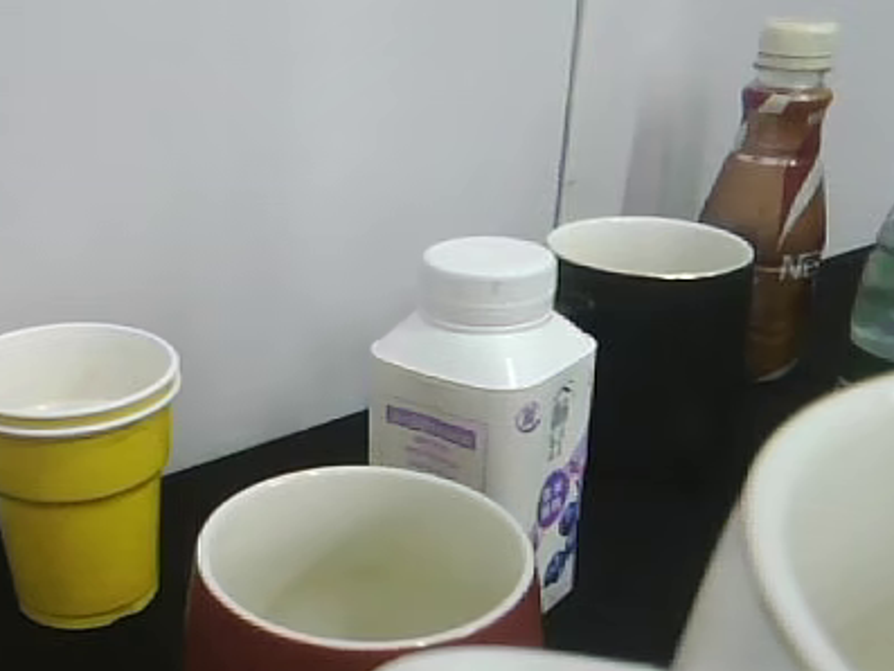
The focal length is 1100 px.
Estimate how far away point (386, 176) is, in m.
0.468
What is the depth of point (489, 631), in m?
0.226
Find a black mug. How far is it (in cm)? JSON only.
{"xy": [658, 289], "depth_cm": 41.2}
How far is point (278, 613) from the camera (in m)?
0.277
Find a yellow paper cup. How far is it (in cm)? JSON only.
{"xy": [82, 548], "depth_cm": 34.0}
